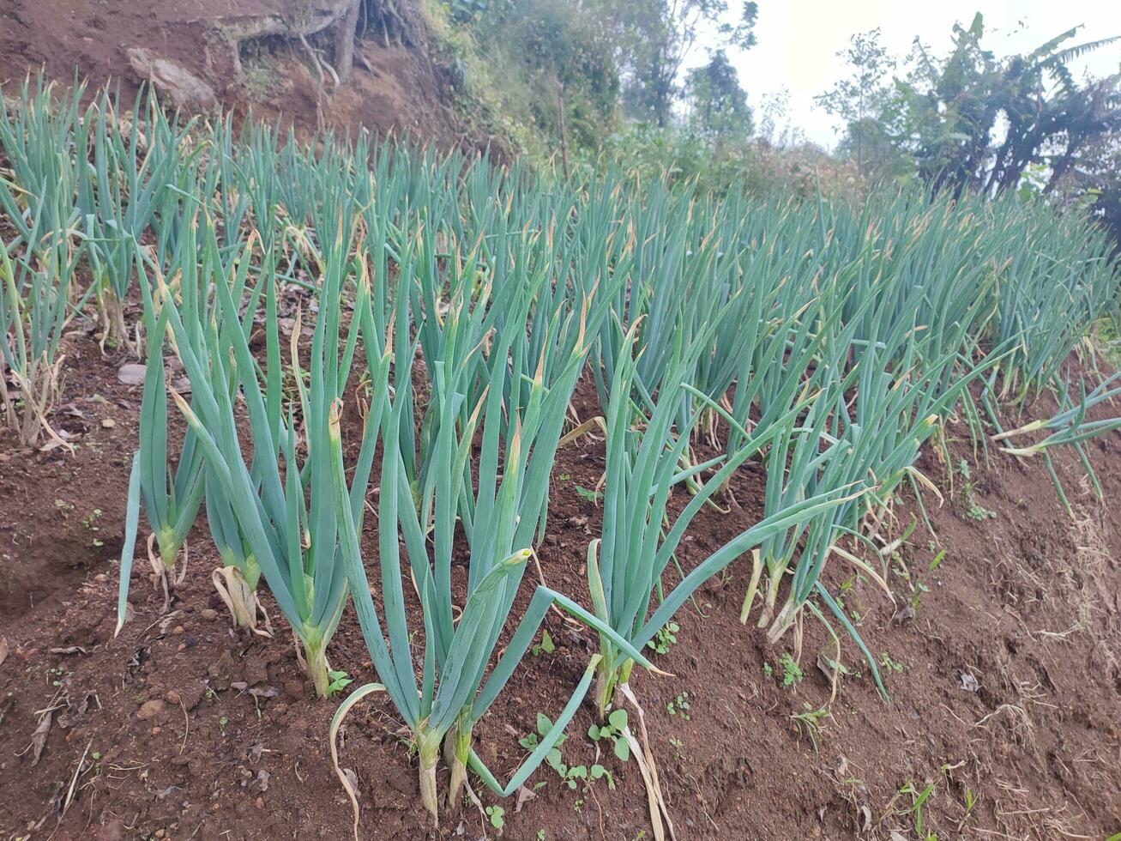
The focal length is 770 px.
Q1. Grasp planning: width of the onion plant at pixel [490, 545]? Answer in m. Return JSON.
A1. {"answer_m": 0.28}

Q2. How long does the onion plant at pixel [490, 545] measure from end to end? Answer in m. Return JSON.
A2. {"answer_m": 0.44}

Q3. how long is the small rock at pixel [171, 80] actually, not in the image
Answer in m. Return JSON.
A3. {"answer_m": 0.37}

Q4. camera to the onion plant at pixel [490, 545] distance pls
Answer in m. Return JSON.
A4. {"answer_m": 0.64}

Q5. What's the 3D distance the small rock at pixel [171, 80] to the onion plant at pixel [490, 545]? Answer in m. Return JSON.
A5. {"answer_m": 2.74}

